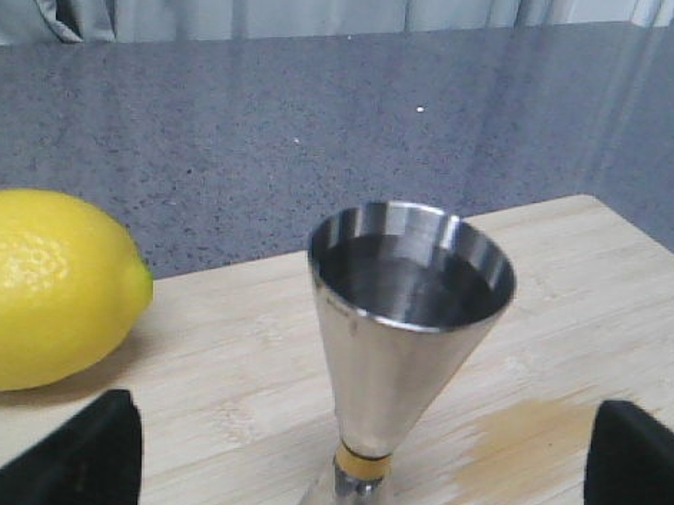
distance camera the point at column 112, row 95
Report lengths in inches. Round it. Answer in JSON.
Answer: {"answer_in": 20}
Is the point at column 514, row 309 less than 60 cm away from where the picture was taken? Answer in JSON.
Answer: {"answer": true}
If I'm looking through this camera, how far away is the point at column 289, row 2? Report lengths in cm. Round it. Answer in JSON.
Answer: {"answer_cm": 65}
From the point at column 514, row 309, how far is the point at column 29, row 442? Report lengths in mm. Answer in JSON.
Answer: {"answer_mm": 212}
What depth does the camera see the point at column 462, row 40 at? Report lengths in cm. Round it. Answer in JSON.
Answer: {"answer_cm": 72}
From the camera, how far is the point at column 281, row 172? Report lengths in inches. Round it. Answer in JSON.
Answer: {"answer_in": 18}
